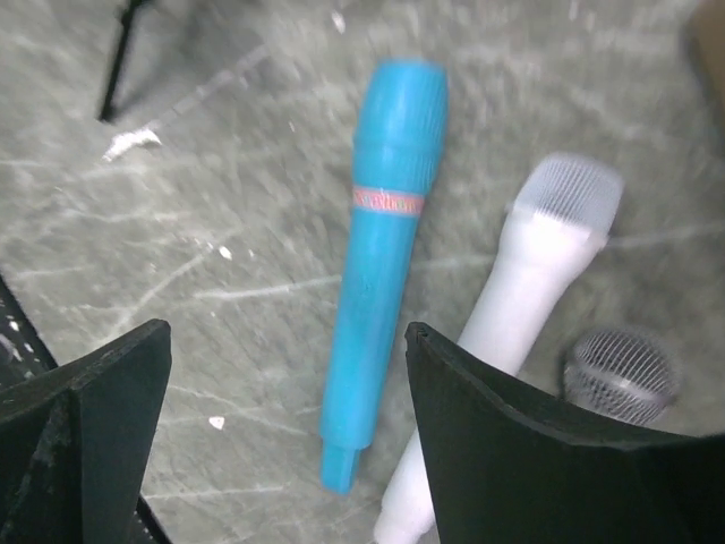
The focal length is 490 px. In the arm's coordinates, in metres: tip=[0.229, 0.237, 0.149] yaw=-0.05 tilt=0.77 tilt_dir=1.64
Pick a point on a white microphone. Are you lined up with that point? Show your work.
White microphone: pixel (561, 218)
Spot straight below the gripper: (323, 275)
Gap right in the image ≈ 0.112 m
Gap up in the image ≈ 0.034 m
Image right, in the arm's axes = (cos(yaw), sin(yaw)) = (cos(-0.05), sin(-0.05)) = (0.999, -0.050)
Image up, in the arm's axes = (-sin(yaw), cos(yaw)) = (0.050, 0.999)
Move = gap right * image right + gap up * image up = 0.112 * (0.999, -0.050) + 0.034 * (0.050, 0.999) = (0.114, 0.028) m
Target = tip + move = (0.229, 0.237) + (0.114, 0.028) = (0.343, 0.265) m
Length of the move = sqrt(0.114^2 + 0.028^2) = 0.117 m
Lined up (within 0.02 m)? 0.117 >= 0.02, so no
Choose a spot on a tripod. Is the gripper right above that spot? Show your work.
Tripod: pixel (120, 50)
Spot straight below the gripper: (323, 275)
Gap right in the image ≈ -0.116 m
Gap up in the image ≈ 0.128 m
Image right, in the arm's axes = (cos(yaw), sin(yaw)) = (cos(-0.05), sin(-0.05)) = (0.999, -0.050)
Image up, in the arm's axes = (-sin(yaw), cos(yaw)) = (0.050, 0.999)
Move = gap right * image right + gap up * image up = -0.116 * (0.999, -0.050) + 0.128 * (0.050, 0.999) = (-0.109, 0.134) m
Target = tip + move = (0.229, 0.237) + (-0.109, 0.134) = (0.120, 0.371) m
Length of the move = sqrt((-0.109)^2 + 0.134^2) = 0.173 m
Lined up (within 0.02 m)? 0.173 >= 0.02, so no
